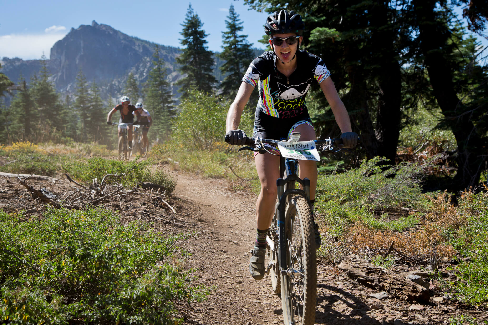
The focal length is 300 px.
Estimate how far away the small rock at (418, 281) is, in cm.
295.3
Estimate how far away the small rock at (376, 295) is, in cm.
283.6
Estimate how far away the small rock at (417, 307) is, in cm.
265.0
